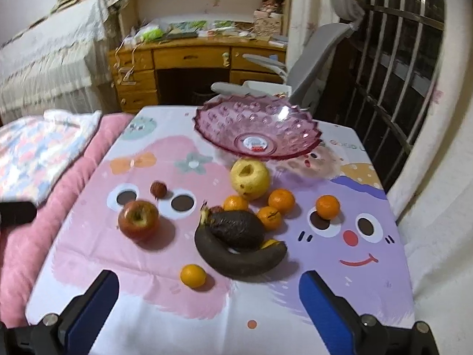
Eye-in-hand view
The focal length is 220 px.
The object referred to as the dark avocado at (239, 229) is roughly three inches long.
The width of the dark avocado at (239, 229) is two inches.
From where the picture was taken, the yellow pear is about fourteen inches away.
The distance of the dark avocado at (239, 229) from the dark long fruit at (251, 263) is about two inches.
The segment joining the flowered blanket at (19, 159) and the yellow pear at (249, 174) has a length of forty inches.
